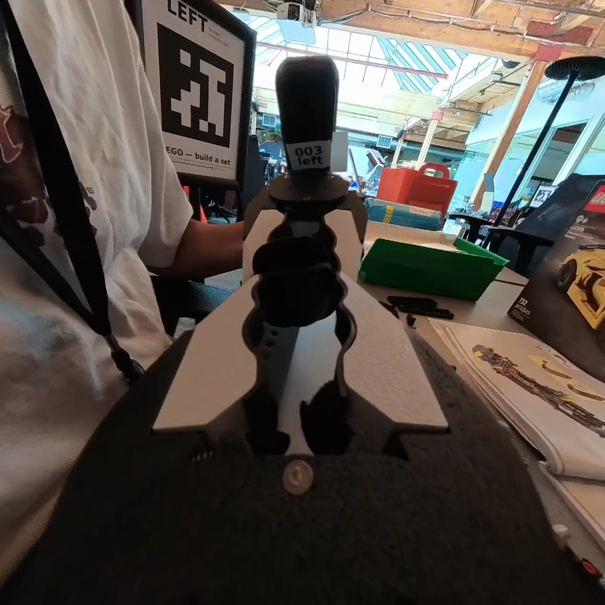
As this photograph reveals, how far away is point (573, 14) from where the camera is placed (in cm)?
338.5

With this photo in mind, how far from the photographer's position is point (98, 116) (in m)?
0.19

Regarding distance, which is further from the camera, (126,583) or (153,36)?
(153,36)

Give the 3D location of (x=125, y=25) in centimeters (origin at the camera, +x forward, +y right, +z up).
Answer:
(22.1, -15.4, 24.1)

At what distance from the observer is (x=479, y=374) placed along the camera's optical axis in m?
0.33

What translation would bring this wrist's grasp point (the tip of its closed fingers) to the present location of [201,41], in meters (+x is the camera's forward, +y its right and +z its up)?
(0.315, -0.186, 0.465)

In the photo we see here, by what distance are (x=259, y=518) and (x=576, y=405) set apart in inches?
16.76

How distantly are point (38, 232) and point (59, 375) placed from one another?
0.09 meters

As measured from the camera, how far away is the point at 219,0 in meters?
3.87

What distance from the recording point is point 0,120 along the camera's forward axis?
5.02 inches

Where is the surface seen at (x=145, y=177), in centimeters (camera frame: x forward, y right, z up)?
(25.9, -16.0, 12.8)

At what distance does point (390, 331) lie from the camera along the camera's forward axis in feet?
0.30

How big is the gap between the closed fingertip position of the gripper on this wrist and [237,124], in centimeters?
59.6

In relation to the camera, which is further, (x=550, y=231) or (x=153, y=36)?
(x=550, y=231)

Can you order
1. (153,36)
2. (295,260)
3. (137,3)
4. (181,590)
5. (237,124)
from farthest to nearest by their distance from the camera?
(237,124) > (153,36) > (137,3) > (295,260) > (181,590)

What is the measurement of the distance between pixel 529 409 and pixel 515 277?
0.72 m

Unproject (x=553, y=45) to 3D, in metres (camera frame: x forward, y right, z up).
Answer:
(3.731, 3.684, 3.772)

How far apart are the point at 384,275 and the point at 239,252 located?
1.065 feet

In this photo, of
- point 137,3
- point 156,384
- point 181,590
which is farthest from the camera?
point 137,3

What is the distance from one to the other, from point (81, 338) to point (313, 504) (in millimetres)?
205

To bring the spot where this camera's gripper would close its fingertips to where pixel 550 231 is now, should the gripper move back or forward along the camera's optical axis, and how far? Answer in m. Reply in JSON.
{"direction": "forward", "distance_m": 1.033}

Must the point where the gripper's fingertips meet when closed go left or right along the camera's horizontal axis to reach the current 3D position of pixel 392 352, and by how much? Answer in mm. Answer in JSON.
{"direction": "right", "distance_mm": 30}

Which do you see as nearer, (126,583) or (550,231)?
(126,583)

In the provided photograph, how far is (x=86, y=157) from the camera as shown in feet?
0.59

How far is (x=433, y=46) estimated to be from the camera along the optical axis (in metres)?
3.99

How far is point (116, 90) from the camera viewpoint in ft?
0.71

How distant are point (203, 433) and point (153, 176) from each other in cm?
33.2
